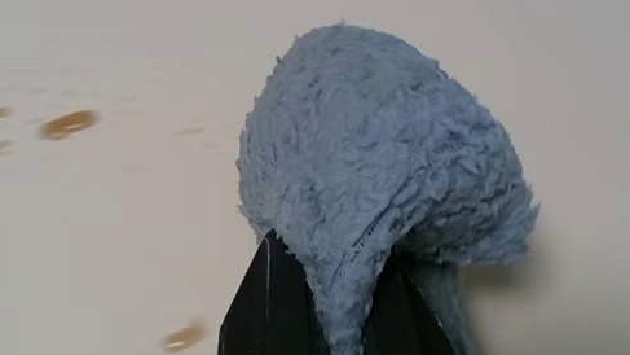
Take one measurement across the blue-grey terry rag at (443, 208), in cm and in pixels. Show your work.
Real span ≈ 4.5 cm
Edges: (304, 268), (522, 175)
Apparent span = √((522 − 304)² + (268 − 175)²) = 237 px
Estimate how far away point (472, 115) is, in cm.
9.1
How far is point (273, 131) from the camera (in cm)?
10.2
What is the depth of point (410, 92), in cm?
9.1
